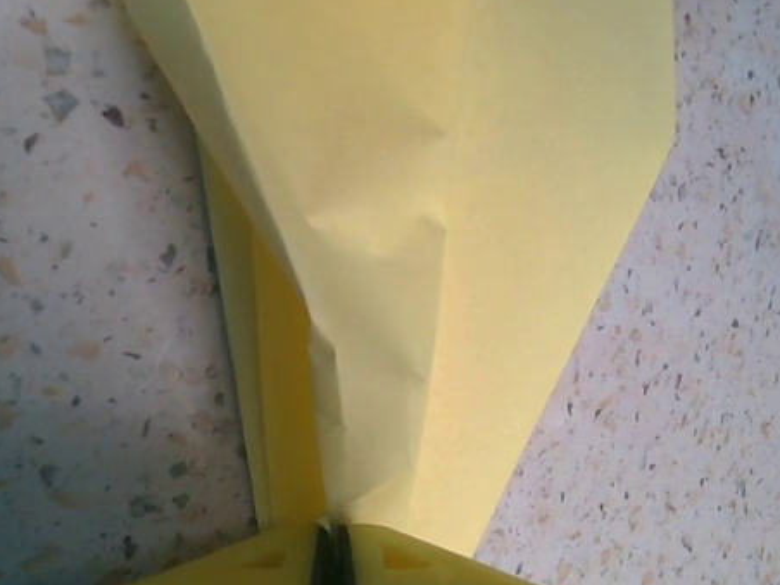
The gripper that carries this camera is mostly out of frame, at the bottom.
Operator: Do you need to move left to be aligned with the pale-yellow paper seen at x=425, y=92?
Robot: no
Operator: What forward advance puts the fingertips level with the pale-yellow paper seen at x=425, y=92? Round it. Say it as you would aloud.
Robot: three centimetres
